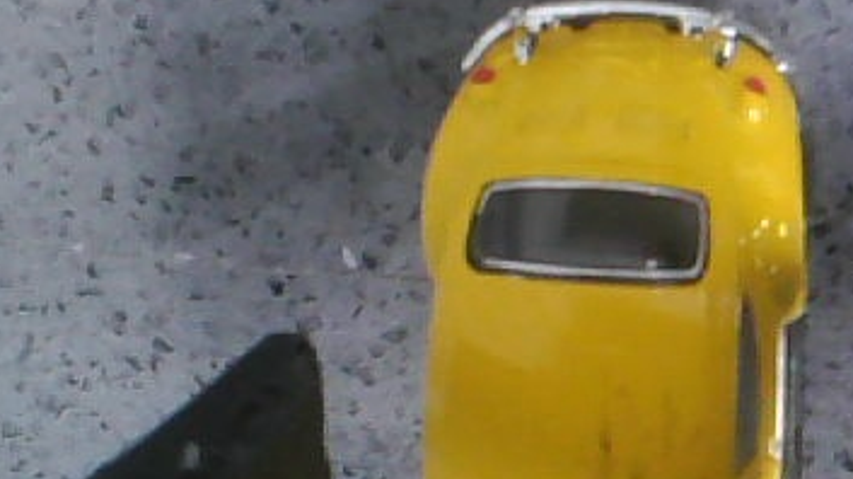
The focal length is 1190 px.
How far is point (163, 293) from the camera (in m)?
0.173
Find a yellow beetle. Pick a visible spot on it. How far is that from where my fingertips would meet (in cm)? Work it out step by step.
Where the fingertips would meet: pixel (596, 472), depth ≈ 11.6 cm
Yellow beetle: pixel (612, 204), depth ≈ 12.7 cm
Forward = object depth − fingertip depth = 12.7 − 11.6 = 1.1 cm
Right of the fingertips ≈ 0.2 cm
Down from the fingertips ≈ -2.5 cm
Total distance = √(forward² + right² + down²) = √(1.1² + 0.2² + (-2.5)²) = 2.7 cm
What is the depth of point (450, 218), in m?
0.135
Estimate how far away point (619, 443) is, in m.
0.122
